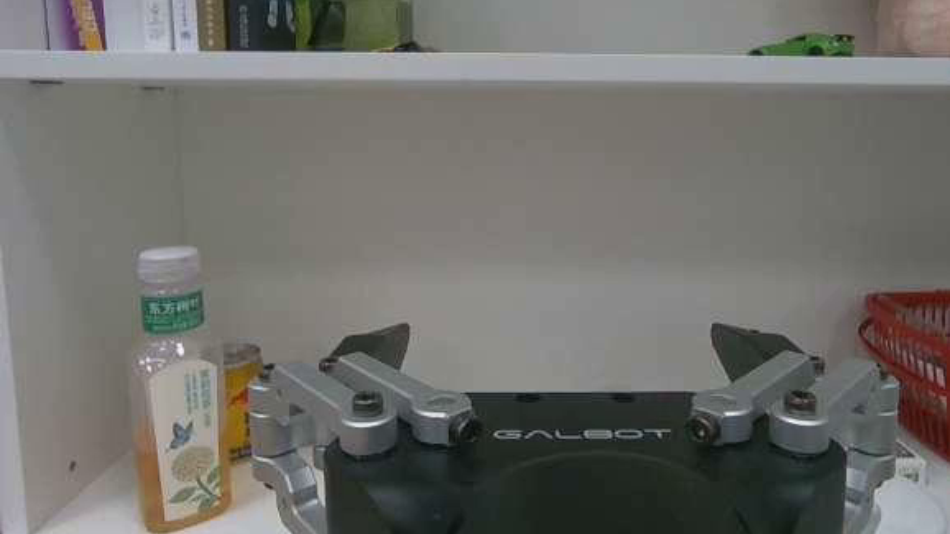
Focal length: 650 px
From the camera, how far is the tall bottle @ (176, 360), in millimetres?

About 464 millimetres

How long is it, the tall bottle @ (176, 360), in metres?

About 0.21 metres

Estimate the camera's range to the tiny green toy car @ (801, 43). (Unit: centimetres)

About 51 centimetres

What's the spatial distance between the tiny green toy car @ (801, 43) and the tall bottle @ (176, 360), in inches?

About 21 inches

